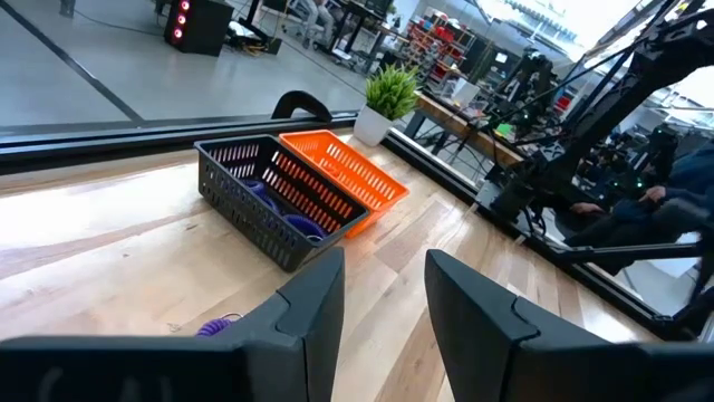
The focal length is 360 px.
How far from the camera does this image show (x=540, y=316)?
6.7 cm

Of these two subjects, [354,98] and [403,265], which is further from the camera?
[354,98]

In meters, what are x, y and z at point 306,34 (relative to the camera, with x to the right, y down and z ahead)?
(-0.626, -1.983, 4.183)

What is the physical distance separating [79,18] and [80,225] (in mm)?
3265

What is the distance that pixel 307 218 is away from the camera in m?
0.419

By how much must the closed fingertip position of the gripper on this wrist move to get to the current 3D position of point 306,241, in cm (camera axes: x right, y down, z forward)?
(-5.5, 1.2, 19.1)

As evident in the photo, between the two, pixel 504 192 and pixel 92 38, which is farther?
pixel 92 38

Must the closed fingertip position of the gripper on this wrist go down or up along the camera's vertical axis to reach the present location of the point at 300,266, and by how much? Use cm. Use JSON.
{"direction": "down", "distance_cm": 3.8}

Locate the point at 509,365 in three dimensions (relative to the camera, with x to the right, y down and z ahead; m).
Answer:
(0.026, 0.028, 0.062)

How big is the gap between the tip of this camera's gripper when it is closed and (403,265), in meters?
0.338

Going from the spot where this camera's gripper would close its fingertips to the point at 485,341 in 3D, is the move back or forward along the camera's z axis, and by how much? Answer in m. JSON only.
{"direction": "back", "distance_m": 0.040}

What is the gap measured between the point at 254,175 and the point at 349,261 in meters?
0.151

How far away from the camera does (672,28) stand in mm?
513

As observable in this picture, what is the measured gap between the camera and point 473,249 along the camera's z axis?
1.882 feet

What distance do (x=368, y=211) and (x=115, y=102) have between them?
213.8 centimetres

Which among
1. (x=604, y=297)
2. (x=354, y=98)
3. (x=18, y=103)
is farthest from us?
(x=354, y=98)

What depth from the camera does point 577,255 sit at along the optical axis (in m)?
0.686

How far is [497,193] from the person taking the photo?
79.7 centimetres

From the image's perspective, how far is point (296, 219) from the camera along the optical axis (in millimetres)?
375

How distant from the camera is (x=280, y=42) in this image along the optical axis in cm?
432.2

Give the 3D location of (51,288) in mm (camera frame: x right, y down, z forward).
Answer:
(-192, 52, 223)

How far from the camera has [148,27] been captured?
3.134m

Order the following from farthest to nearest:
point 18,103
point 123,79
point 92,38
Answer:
point 92,38, point 123,79, point 18,103

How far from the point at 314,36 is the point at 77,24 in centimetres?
233.1

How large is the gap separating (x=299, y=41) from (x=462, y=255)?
15.748 ft

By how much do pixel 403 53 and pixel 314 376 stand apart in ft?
13.226

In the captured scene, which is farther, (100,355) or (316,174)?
(316,174)
